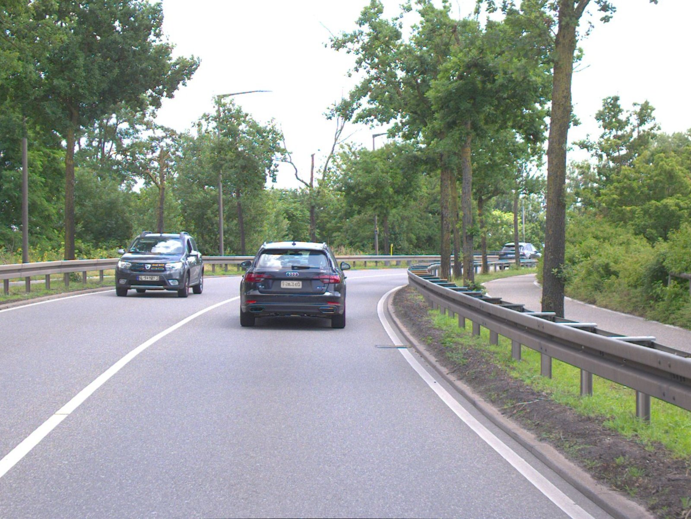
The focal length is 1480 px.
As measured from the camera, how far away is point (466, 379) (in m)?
16.0

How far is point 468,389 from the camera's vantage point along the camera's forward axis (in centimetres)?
1502

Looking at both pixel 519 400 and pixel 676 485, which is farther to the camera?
pixel 519 400

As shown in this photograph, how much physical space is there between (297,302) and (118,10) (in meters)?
20.2

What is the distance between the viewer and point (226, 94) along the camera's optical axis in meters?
66.1

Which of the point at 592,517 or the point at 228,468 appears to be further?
the point at 228,468

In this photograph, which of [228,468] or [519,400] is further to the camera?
[519,400]

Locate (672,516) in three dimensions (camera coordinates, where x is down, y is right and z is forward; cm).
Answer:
(135, 173, 787)

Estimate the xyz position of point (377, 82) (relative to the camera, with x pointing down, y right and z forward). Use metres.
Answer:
(-4.73, 0.86, 39.93)

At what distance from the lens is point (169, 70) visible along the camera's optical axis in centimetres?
4200

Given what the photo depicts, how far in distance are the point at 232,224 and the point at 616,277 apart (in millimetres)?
49329

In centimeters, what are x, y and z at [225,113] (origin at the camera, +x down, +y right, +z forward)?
(-648, -535, 6605)

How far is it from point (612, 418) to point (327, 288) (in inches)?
490

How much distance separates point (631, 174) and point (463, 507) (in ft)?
144

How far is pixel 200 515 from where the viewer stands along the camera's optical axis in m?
8.22

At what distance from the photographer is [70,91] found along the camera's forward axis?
40342 millimetres

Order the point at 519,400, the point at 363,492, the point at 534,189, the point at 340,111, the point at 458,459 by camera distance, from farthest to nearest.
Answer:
the point at 534,189 → the point at 340,111 → the point at 519,400 → the point at 458,459 → the point at 363,492

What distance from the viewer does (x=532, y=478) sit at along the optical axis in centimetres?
972

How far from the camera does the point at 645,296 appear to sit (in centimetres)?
2795

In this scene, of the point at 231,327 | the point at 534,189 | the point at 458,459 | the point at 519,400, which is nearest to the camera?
the point at 458,459

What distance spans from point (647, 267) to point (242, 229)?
51.3 metres

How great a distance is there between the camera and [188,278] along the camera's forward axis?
3594 cm

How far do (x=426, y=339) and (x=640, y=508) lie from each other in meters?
14.0
